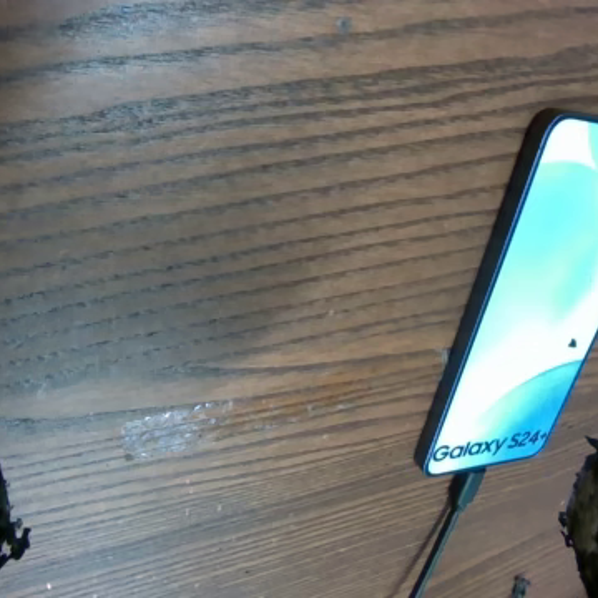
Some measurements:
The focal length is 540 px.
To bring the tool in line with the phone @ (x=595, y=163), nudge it right.
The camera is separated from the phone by nineteen centimetres.
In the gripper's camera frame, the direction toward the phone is up.
